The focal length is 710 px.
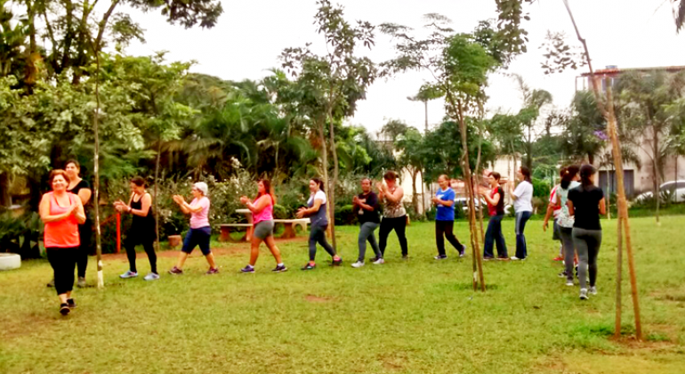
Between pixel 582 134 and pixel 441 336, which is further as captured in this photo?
pixel 582 134

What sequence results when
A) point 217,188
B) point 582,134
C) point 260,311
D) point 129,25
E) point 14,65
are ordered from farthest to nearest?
point 582,134
point 217,188
point 14,65
point 129,25
point 260,311

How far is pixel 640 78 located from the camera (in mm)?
30188

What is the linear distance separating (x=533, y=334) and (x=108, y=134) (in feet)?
33.2

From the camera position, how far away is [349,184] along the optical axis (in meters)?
27.2

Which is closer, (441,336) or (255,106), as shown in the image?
(441,336)

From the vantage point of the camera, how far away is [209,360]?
5.89 m

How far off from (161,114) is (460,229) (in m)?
9.94

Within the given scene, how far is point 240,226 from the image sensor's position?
18578mm

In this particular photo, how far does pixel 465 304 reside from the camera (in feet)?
26.2

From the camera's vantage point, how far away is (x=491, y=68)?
29.4 ft

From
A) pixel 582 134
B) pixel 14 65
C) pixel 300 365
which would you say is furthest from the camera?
pixel 582 134

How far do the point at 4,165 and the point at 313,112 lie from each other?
6045mm

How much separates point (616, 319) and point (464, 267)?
5.12 metres

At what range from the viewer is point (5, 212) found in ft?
51.8

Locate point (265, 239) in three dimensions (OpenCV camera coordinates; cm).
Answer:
(-121, 82, 1111)

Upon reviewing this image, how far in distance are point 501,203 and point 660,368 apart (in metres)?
6.72

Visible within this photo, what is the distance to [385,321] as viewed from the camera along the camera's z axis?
7.32 m

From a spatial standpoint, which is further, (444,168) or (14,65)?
(444,168)

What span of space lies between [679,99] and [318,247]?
52.3 feet

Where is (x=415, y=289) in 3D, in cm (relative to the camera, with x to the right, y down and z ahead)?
(95, 133, 918)

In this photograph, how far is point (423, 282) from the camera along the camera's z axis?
9.83m

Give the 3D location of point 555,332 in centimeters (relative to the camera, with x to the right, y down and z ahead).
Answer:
(198, 135, 656)
